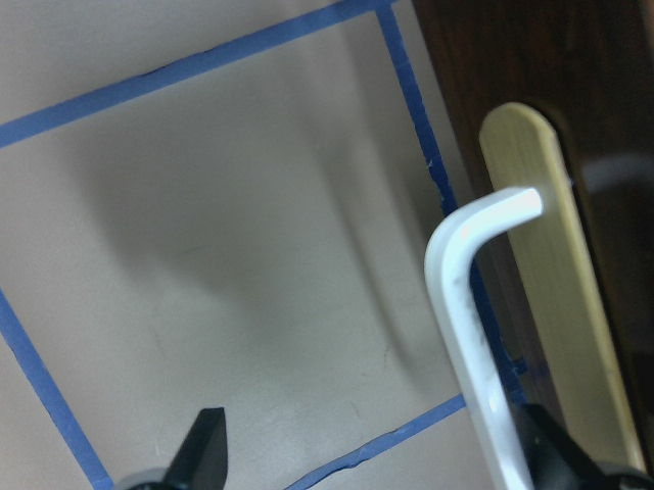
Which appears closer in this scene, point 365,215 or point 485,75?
point 485,75

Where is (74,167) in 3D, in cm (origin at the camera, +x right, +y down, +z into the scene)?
(-12.8, -3.9, 23.6)

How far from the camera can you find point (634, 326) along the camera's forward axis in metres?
0.14

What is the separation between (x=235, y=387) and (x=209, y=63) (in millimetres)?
176

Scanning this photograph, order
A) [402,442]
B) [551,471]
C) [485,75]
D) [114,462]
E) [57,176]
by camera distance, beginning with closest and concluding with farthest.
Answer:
1. [551,471]
2. [485,75]
3. [57,176]
4. [114,462]
5. [402,442]

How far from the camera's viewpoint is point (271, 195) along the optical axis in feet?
0.85

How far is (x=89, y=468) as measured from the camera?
255 mm

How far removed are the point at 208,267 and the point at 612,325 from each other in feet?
0.62

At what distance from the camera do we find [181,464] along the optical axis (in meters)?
0.11

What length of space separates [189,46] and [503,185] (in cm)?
17.4

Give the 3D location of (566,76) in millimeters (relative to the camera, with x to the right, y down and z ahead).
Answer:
(65, -47, 129)

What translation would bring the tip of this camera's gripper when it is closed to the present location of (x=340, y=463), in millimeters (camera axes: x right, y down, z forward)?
(-6, 75, 129)

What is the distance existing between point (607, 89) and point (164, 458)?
269 millimetres

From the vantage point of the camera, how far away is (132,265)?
24.8 cm

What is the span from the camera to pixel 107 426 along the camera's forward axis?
25.5 centimetres

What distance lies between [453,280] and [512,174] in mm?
42

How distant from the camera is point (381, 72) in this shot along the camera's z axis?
26.6 centimetres

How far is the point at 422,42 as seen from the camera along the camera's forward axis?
0.27 metres

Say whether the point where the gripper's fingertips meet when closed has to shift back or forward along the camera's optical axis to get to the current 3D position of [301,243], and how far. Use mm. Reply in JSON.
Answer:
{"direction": "forward", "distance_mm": 107}

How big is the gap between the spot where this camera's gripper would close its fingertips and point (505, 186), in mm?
92

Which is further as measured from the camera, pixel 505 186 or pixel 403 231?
pixel 403 231

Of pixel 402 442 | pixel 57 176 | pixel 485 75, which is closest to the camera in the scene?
pixel 485 75

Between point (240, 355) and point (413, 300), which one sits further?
point (413, 300)

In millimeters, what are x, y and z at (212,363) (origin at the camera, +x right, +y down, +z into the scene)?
(-65, 65, 264)

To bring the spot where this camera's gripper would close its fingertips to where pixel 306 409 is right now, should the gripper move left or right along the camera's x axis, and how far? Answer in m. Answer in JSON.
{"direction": "left", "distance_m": 0.026}

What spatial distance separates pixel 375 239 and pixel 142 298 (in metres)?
0.13

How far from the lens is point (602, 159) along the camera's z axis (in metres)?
0.13
